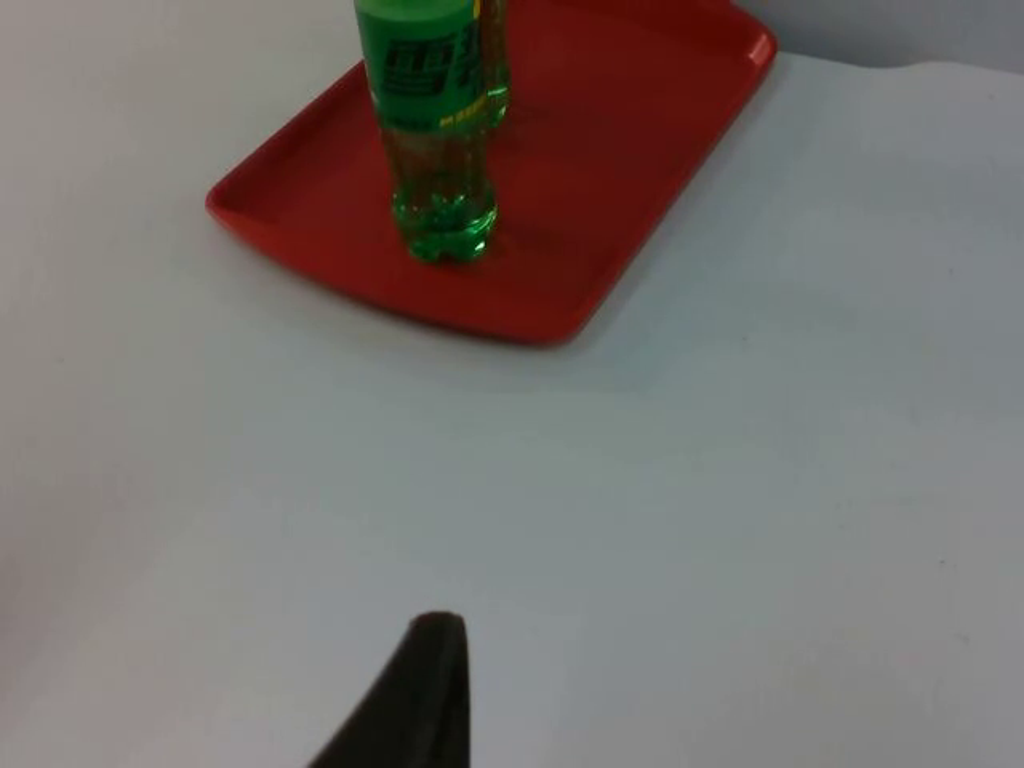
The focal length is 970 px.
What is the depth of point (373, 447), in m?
0.491
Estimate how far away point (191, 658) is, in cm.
42.1
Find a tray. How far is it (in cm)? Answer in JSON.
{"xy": [628, 87], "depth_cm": 68.2}
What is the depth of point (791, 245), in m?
0.575
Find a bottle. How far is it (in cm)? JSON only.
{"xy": [421, 44], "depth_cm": 46.5}
